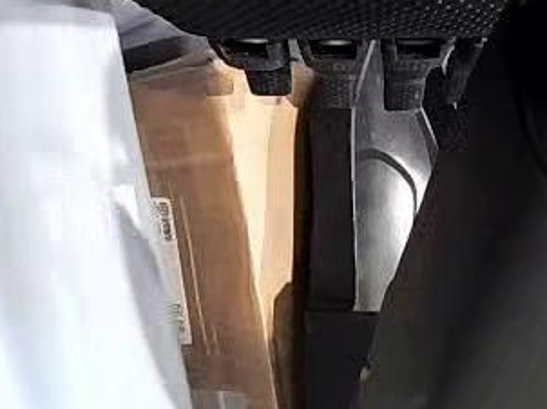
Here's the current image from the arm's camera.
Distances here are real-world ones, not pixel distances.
I want to know how far the spot at (66, 361) is from the spot at (319, 55). Reply in plain English. -> The spot at (319, 55) lies at a distance from the spot at (66, 361) of about 0.109m.
How far from the camera would you say the spot at (87, 319) is? Reply in plain English. -> The spot at (87, 319) lies at roughly 0.168m from the camera.
Quick one: depth of the spot at (42, 283)? Reply in plain English. -> The camera sees the spot at (42, 283) at a depth of 0.169m.
What's the depth to the spot at (93, 241)? Reply in plain English. -> Seen from the camera, the spot at (93, 241) lies at a depth of 0.170m.
